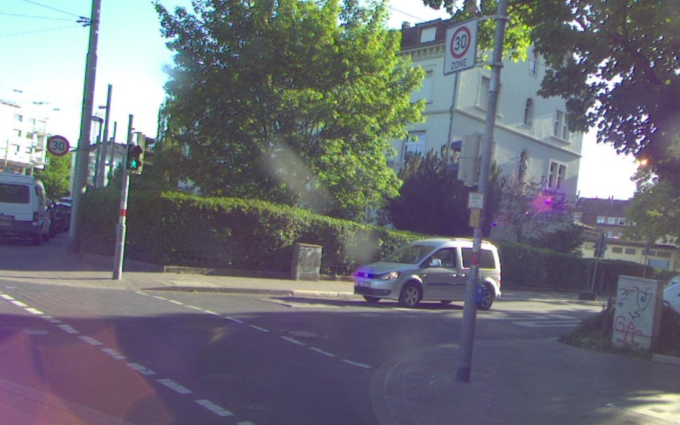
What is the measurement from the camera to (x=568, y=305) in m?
22.7

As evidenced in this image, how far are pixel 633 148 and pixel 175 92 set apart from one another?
14.6 metres

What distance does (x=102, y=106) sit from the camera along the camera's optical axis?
1445 inches

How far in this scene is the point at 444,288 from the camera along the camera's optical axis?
15558 mm

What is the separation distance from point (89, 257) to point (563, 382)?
44.3ft

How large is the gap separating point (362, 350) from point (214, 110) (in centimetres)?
1370

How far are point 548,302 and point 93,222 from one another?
51.8 feet

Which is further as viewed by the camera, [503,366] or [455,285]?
[455,285]

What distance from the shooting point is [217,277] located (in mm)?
16618

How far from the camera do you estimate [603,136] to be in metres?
10.6

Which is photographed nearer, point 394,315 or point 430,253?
point 394,315

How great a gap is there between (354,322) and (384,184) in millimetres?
10811

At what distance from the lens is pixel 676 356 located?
993cm

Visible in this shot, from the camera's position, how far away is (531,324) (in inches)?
578

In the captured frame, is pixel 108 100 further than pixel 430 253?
Yes

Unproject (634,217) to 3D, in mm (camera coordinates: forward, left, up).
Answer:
(44176, -22563, -292)

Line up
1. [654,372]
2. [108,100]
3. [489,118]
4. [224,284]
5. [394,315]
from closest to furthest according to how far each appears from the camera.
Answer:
[489,118], [654,372], [394,315], [224,284], [108,100]

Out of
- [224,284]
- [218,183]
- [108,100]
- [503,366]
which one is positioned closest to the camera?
[503,366]

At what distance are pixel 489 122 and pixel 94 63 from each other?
15673 millimetres

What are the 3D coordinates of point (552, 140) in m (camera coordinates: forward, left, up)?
(41.01, -14.68, 4.85)

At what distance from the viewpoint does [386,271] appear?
1500 centimetres

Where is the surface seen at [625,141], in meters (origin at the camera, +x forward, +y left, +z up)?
(9.65, -4.74, 1.15)

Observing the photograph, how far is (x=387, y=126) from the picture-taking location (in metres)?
22.4
